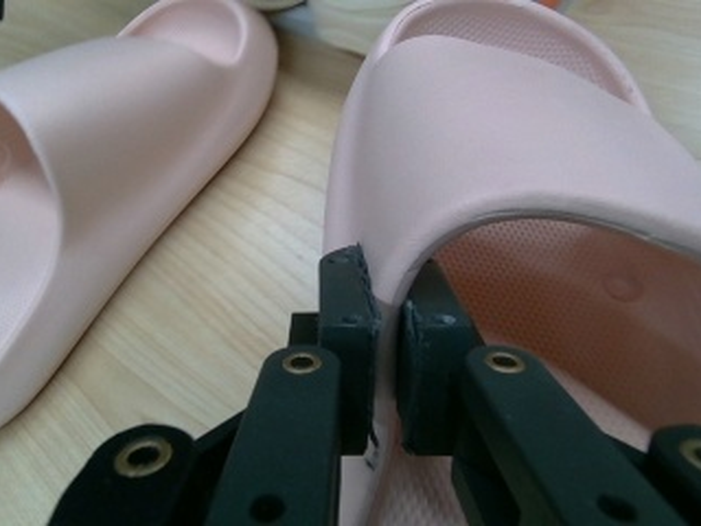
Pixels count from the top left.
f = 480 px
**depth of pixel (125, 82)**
The depth is 0.202 m.

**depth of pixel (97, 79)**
The depth is 0.196 m.

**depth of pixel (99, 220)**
The depth is 0.202 m.

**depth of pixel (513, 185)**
The depth is 0.082 m.

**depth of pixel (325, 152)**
The depth is 0.234 m.

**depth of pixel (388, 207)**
The depth is 0.097 m.

